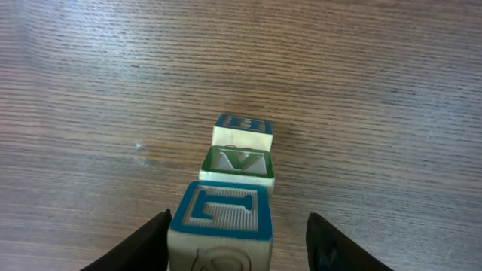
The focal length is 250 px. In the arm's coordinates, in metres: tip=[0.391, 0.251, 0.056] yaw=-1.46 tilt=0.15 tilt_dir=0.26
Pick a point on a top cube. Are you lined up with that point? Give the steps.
Top cube: pixel (242, 132)
Where the gripper would land: (241, 160)
Gap right in the image ≈ 0.001 m
Gap up in the image ≈ 0.028 m
Image right, in the arm's axes = (cos(yaw), sin(yaw)) = (cos(-1.46), sin(-1.46)) = (0.111, -0.994)
Image up, in the arm's axes = (-sin(yaw), cos(yaw)) = (0.994, 0.111)
Move = gap right * image right + gap up * image up = 0.001 * (0.111, -0.994) + 0.028 * (0.994, 0.111) = (0.028, 0.002) m
Goal = tip + move = (0.391, 0.251) + (0.028, 0.002) = (0.419, 0.253) m
Distance to move = sqrt(0.028^2 + 0.002^2) = 0.028 m
Lined up (within 0.02 m)? 0.028 >= 0.02, so no
